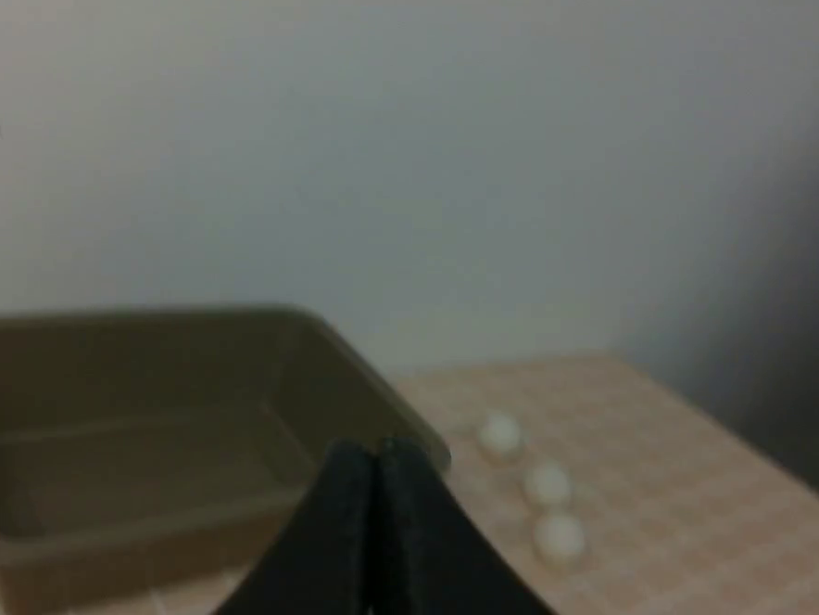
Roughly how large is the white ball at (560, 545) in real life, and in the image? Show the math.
Physical span: about 3.9 cm
Opposite edges: (560, 514), (560, 565)
Apparent span = 565 - 514 = 51 px
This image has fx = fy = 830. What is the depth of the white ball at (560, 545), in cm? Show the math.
Depth = focal length * physical span / apparent span = 830 * 3.9 / 51 = 63.5 cm
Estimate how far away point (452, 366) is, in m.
0.810
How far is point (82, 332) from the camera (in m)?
0.581
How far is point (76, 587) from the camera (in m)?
0.452
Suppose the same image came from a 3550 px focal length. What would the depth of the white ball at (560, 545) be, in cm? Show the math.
Depth = focal length * physical span / apparent span = 3550 * 3.9 / 51 = 271.5 cm
